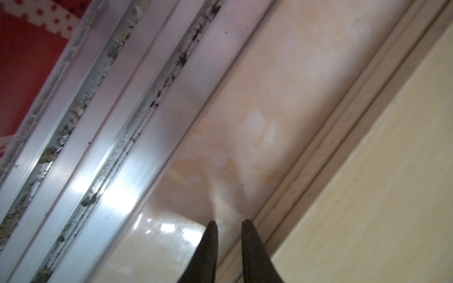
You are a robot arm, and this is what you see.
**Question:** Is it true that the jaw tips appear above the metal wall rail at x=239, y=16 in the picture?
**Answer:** no

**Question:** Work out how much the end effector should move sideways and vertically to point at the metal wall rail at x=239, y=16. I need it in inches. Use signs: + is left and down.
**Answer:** (-0.2, -4.2)

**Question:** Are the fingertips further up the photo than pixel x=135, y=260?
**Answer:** yes

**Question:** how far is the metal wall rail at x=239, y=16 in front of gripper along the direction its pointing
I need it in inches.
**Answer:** 1.8

